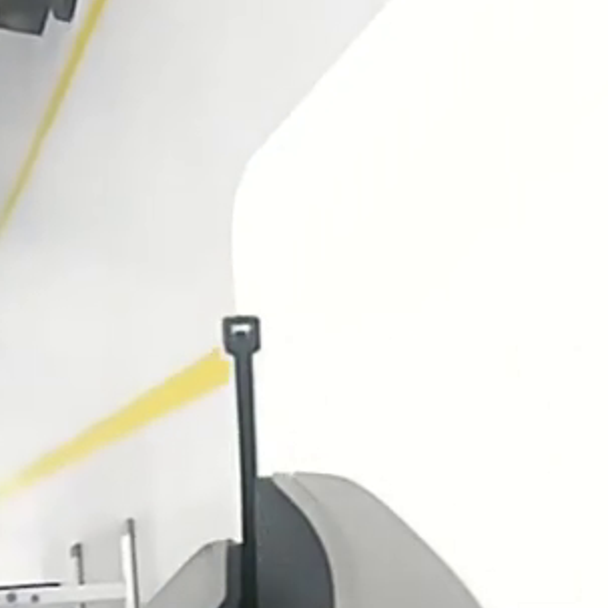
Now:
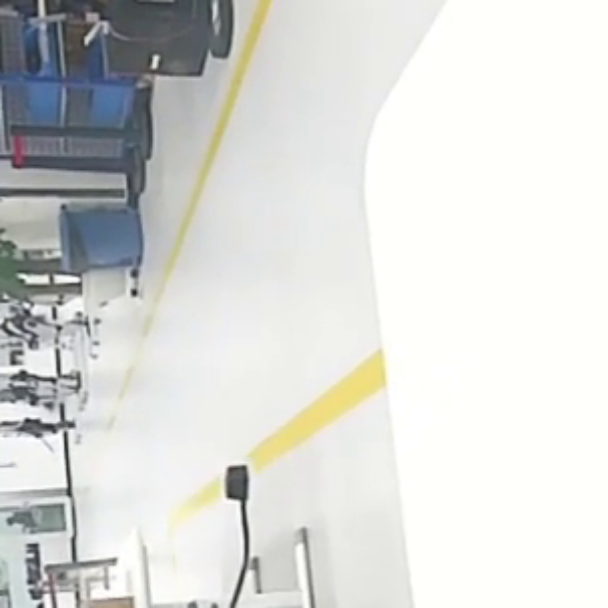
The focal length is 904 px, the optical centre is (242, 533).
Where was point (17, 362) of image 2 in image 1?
out of view
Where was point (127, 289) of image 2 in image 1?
out of view
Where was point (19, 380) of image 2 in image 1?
out of view
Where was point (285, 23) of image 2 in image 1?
out of view
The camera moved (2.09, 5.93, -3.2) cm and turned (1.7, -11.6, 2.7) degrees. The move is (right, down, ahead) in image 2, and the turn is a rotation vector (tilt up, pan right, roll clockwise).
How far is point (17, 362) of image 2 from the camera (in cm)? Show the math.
In image 1: out of view, so can't triangulate
Depth ≈ 646.7 cm
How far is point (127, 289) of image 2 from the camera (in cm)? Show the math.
In image 1: out of view, so can't triangulate
Depth ≈ 573.5 cm
